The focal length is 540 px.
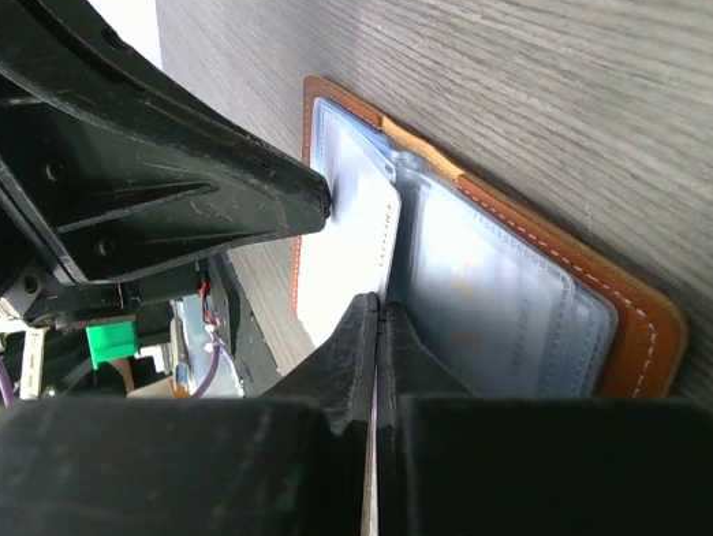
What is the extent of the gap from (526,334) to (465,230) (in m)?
0.026

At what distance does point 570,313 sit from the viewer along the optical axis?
9.2 centimetres

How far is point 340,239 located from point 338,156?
27 millimetres

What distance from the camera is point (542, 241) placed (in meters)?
0.098

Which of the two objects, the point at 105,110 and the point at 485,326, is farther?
the point at 105,110

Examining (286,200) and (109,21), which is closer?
(286,200)

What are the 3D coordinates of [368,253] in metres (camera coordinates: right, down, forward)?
(0.004, -0.004, 0.157)

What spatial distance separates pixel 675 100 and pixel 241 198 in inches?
4.91

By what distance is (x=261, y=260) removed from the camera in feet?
1.083

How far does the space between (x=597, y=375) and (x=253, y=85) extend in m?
0.236

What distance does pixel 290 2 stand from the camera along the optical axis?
0.206 meters

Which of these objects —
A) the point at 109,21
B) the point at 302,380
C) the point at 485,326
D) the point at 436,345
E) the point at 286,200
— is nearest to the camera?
the point at 302,380

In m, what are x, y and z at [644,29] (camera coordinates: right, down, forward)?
(0.043, -0.036, 0.076)

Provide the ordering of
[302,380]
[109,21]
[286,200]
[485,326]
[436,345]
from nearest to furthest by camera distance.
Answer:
[302,380] < [485,326] < [436,345] < [286,200] < [109,21]

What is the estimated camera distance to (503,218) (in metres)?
0.107

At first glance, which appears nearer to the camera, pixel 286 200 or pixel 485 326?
pixel 485 326

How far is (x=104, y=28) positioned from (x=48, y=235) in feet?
0.207

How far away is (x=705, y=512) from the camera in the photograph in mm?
30

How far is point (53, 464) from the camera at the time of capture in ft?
0.110

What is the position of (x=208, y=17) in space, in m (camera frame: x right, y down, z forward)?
(-0.096, -0.162, 0.343)

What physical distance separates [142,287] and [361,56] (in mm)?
355

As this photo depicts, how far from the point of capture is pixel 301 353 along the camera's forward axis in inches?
11.23

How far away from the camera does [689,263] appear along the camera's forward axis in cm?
7.7
